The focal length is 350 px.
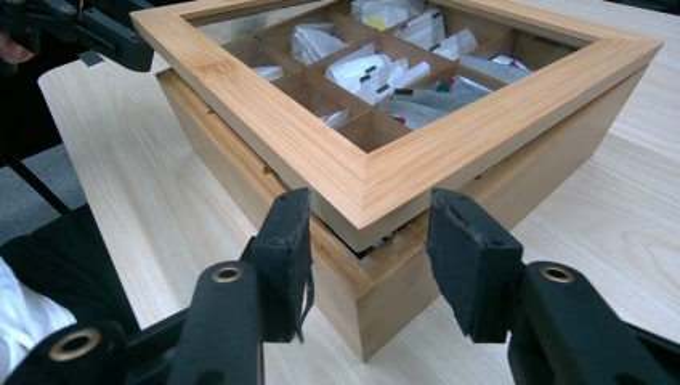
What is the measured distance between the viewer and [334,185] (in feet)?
0.361

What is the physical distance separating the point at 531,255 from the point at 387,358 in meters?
0.108

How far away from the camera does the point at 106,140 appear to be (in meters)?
0.330

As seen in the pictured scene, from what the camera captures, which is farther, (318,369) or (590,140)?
(590,140)

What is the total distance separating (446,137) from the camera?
0.136 m

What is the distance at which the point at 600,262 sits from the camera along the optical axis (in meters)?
0.203

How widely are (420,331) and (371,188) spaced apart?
11.4cm

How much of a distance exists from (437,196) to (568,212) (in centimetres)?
18.6

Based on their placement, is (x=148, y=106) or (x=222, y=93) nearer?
(x=222, y=93)

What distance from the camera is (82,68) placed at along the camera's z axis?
1.442 feet

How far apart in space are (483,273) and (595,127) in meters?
0.201

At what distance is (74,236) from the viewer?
32.6 cm

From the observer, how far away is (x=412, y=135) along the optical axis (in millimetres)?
138

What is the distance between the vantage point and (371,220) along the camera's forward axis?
0.318ft

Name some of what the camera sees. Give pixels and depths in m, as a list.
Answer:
- lid (353, 172): 0.116 m

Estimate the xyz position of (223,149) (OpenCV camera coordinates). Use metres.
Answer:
(-0.062, -0.023, 0.187)

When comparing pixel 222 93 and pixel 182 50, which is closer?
pixel 222 93

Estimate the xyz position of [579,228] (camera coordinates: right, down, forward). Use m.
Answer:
(0.153, 0.023, 0.220)
